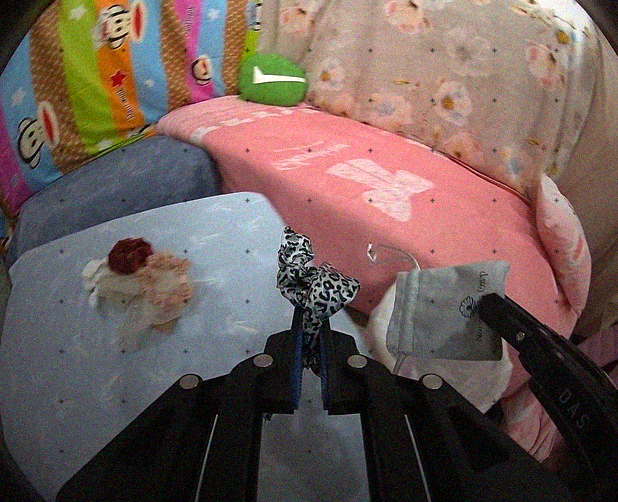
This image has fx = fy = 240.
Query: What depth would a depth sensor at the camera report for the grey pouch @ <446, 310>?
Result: Around 14.6 cm.
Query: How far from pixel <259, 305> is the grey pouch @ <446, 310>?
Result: Around 23.5 cm.
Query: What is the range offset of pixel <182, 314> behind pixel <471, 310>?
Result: Around 15.3 cm.
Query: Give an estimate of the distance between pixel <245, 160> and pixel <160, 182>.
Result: Around 26.8 cm.
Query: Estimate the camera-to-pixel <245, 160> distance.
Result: Around 57.1 cm.
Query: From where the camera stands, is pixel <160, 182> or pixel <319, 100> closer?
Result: Pixel <160, 182>.
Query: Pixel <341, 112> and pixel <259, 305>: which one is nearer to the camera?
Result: Pixel <259, 305>.
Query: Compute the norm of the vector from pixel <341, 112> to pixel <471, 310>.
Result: Around 115.7 cm.
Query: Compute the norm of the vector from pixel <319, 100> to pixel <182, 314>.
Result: Around 115.2 cm.
